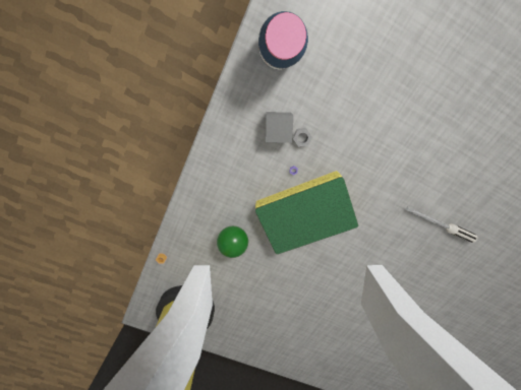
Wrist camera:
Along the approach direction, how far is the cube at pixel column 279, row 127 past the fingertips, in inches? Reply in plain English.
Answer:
Along the tool axis, the cube at pixel column 279, row 127 sits beyond the tool tip by 8.4 in.
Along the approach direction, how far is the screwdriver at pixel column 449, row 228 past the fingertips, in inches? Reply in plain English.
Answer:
Along the tool axis, the screwdriver at pixel column 449, row 228 sits beyond the tool tip by 9.6 in.
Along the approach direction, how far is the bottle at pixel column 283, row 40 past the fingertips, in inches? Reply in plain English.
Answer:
Along the tool axis, the bottle at pixel column 283, row 40 sits beyond the tool tip by 5.8 in.
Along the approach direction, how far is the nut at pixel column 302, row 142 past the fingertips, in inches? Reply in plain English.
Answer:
Along the tool axis, the nut at pixel column 302, row 142 sits beyond the tool tip by 9.3 in.
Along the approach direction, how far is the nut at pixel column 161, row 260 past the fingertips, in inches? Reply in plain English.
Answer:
Along the tool axis, the nut at pixel column 161, row 260 sits beyond the tool tip by 10.1 in.
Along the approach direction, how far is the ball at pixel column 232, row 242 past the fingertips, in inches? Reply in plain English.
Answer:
Along the tool axis, the ball at pixel column 232, row 242 sits beyond the tool tip by 8.5 in.
